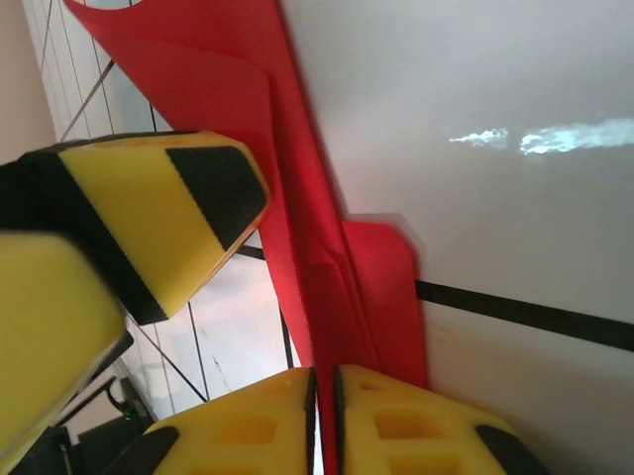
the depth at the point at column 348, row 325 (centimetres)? 9.3 cm from the camera.
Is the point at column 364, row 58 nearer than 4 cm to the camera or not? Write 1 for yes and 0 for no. 0
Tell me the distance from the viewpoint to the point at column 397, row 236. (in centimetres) It's 7.8 cm away.
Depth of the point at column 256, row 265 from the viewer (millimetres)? Roughly 135 mm from the viewpoint.
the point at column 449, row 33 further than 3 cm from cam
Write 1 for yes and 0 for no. 1
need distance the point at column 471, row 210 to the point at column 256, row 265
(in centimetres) Somewhere around 8.5 cm.
